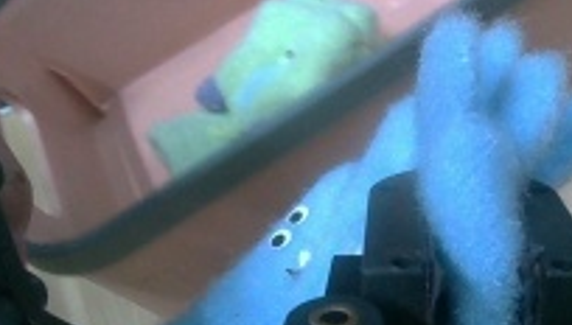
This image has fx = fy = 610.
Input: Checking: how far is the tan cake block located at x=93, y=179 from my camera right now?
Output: I'd need a view that shows the tan cake block, and this one doesn't.
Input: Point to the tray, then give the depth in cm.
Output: x=267, y=127, 20.1 centimetres
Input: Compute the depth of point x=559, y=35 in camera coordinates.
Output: I'd estimate 23.9 centimetres.
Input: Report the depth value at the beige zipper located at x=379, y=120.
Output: I don't see any beige zipper in this image.
